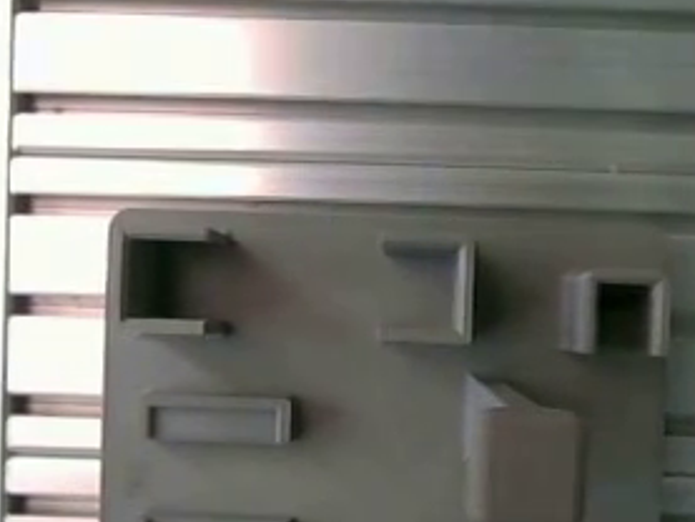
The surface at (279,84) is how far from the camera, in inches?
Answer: 15.8
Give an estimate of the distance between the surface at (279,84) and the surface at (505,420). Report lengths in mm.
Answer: 201
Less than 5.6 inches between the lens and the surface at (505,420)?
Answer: no
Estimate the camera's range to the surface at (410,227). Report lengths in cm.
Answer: 38.9
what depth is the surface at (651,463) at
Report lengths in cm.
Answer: 37.7
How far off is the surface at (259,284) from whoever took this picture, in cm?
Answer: 39.0
